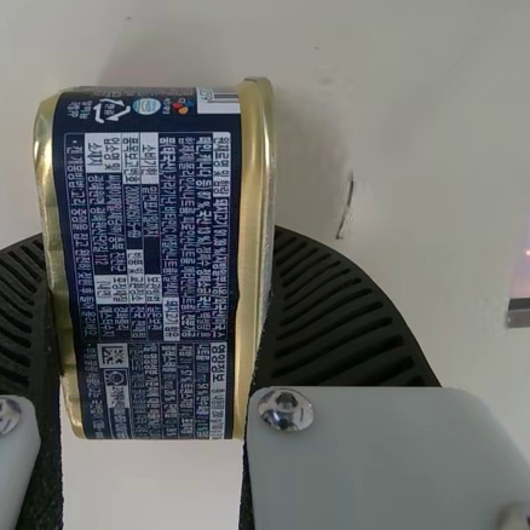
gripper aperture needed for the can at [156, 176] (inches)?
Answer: 1.8
